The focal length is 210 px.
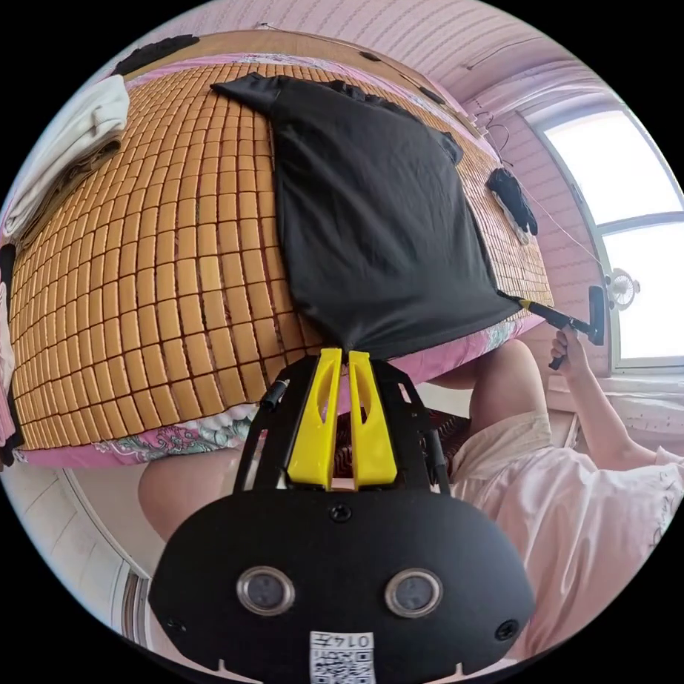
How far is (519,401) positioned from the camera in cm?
44.7

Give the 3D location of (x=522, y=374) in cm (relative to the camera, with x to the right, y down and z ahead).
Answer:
(55.2, 9.7, 49.0)

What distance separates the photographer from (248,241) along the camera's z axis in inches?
10.32

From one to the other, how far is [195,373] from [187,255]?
0.515 ft

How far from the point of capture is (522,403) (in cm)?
43.7

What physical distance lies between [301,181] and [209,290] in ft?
0.73

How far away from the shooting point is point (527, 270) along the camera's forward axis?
73.0 cm

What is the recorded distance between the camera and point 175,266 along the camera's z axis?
0.705 ft

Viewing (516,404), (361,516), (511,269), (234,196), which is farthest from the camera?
(511,269)

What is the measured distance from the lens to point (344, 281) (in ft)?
1.01

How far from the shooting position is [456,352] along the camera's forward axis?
445 mm

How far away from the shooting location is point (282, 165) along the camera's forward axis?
10.67 inches

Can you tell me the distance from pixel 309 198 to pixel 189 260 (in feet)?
0.66

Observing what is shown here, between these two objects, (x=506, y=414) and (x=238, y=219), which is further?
(x=506, y=414)

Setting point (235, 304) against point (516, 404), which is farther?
point (516, 404)

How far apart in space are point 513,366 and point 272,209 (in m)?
0.75

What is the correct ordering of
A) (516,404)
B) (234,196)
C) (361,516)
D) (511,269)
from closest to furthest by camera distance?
(361,516)
(234,196)
(516,404)
(511,269)

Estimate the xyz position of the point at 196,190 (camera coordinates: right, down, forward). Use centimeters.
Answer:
(-22.3, -23.1, 22.3)

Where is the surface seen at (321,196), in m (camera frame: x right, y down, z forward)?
(-0.034, -0.234, 0.287)

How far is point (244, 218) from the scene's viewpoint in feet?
0.85

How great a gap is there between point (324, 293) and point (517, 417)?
57.2cm

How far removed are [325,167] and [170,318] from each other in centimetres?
32.6

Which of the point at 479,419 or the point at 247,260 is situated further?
the point at 479,419
